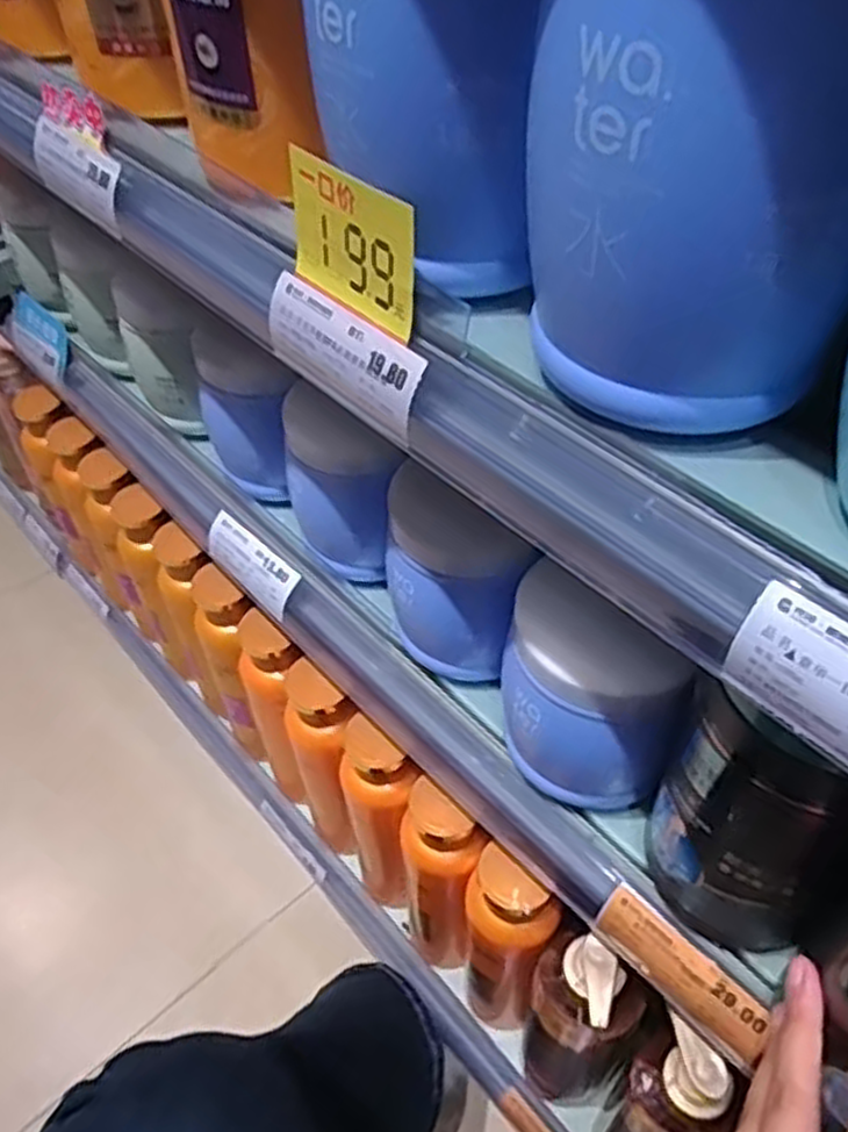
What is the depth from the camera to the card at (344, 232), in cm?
32.2
